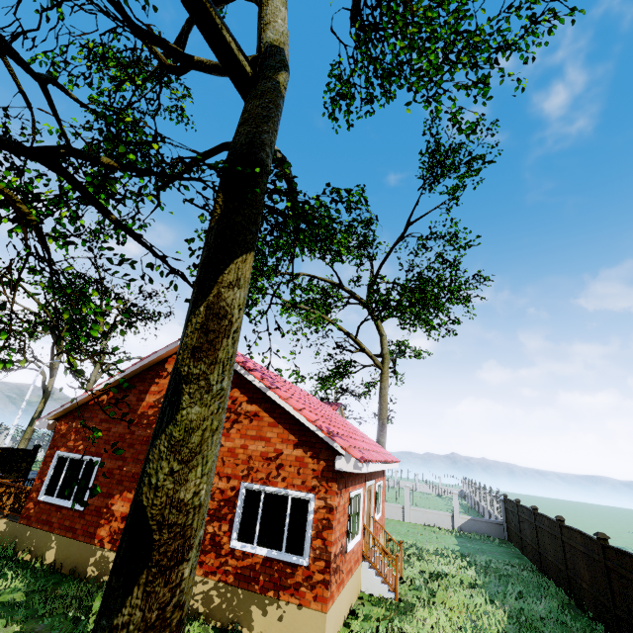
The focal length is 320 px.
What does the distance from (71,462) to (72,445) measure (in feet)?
1.71

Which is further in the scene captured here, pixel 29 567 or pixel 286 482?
pixel 29 567

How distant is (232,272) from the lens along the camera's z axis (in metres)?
4.05

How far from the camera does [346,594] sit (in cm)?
815

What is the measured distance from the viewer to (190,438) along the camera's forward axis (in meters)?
3.38

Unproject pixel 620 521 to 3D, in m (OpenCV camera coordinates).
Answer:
(38.17, 25.76, 39.72)

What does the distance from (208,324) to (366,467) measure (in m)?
5.95

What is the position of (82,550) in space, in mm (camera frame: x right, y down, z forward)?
(-6490, 6490, 8781)

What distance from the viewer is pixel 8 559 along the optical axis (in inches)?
343

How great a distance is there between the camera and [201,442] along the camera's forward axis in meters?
3.46

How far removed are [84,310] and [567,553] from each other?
53.7ft

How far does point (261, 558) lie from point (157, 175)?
8164mm

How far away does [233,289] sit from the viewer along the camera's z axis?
4.03 m

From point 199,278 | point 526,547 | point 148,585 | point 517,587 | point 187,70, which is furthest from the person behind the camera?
point 526,547

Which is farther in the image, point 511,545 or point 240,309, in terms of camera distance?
point 511,545

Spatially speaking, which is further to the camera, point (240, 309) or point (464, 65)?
point (464, 65)

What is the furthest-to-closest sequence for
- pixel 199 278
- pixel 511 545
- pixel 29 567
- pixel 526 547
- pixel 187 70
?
1. pixel 511 545
2. pixel 526 547
3. pixel 29 567
4. pixel 187 70
5. pixel 199 278

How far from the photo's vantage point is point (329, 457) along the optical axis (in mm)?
7773

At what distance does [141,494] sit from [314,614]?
230 inches

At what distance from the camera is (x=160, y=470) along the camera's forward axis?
3258mm

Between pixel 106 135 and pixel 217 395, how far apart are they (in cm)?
887

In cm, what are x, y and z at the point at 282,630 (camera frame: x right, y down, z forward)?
(-72, 663, 668)

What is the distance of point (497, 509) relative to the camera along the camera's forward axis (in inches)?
884
